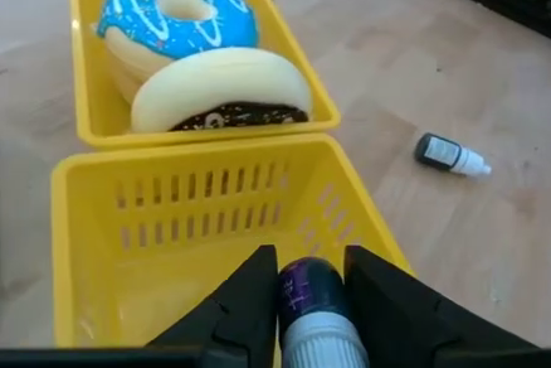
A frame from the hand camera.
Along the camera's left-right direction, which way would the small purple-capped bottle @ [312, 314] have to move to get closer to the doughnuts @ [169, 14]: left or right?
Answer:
Left.
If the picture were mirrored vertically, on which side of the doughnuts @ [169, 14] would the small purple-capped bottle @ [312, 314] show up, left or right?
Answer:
Right.
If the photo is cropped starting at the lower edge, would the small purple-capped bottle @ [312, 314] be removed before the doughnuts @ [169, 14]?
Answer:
Yes.
